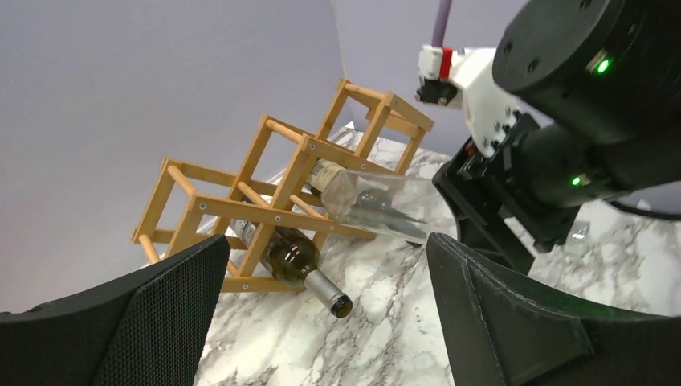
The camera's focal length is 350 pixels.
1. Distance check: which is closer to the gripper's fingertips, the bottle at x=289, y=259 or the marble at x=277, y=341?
The bottle
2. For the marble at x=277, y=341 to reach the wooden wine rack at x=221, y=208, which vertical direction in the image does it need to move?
Up
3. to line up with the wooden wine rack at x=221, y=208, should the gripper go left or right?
Left
